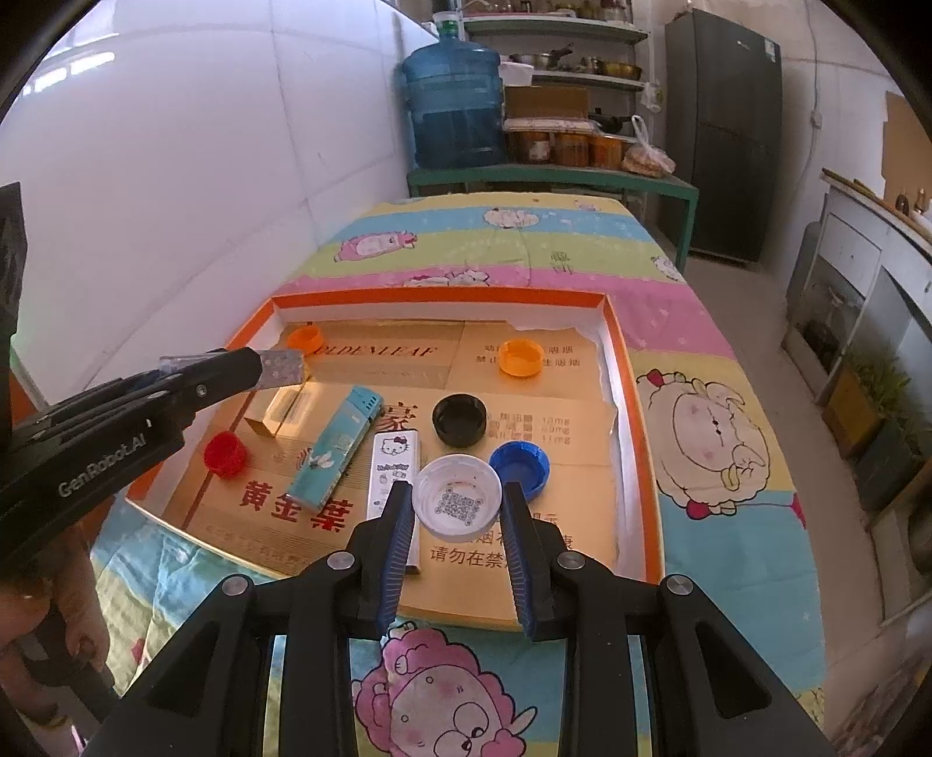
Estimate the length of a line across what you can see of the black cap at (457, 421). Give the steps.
Actual size ≈ 3.0 cm
Opposite edges: (432, 421), (486, 421)
Size in the image = 486 − 432 = 54 px
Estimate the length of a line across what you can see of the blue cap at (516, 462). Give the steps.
Actual size ≈ 3.1 cm
Opposite edges: (497, 448), (546, 483)
Size in the image = √((546 − 497)² + (483 − 448)²) = 60 px
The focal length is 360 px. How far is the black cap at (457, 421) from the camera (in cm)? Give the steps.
Depth = focal length × actual size / size in the image = 360 × 3.0 / 54 = 20.0 cm
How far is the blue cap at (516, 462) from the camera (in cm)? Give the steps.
Depth = focal length × actual size / size in the image = 360 × 3.1 / 60 = 18.6 cm
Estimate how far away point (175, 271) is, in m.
0.254
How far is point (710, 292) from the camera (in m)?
1.320
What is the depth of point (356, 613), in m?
0.067
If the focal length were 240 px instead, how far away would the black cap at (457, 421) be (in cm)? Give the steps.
Depth = focal length × actual size / size in the image = 240 × 3.0 / 54 = 13.3 cm
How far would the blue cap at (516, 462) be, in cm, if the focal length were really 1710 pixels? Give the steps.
Depth = focal length × actual size / size in the image = 1710 × 3.1 / 60 = 88.3 cm
